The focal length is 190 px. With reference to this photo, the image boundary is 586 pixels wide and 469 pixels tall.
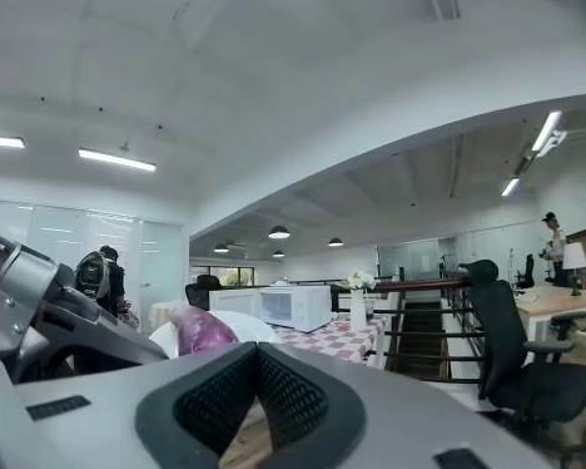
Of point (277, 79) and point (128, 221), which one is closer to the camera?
point (277, 79)

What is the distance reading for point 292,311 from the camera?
1.094 m

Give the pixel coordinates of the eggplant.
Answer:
(198, 330)

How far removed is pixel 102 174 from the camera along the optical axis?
8.821ft

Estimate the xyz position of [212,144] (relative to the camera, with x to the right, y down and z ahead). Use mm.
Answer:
(-1500, -1768, 3303)

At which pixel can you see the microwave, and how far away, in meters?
(296,307), 1.051 meters

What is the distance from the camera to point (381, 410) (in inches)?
1.77

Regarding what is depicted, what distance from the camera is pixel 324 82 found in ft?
6.755

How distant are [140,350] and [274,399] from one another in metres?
0.102

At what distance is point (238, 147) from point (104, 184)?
115.33 inches

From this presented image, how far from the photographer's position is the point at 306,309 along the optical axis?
3.313 ft

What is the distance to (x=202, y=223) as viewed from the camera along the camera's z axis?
3.754 metres

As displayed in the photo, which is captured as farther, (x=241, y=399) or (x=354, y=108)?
(x=354, y=108)

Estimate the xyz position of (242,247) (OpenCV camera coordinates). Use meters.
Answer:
(-1.864, 0.474, 6.800)

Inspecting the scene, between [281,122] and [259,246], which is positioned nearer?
[281,122]

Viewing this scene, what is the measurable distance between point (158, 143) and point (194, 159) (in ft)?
2.688

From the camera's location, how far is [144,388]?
42mm

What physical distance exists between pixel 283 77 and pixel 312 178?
159.2 cm

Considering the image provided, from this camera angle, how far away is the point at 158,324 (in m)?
1.750
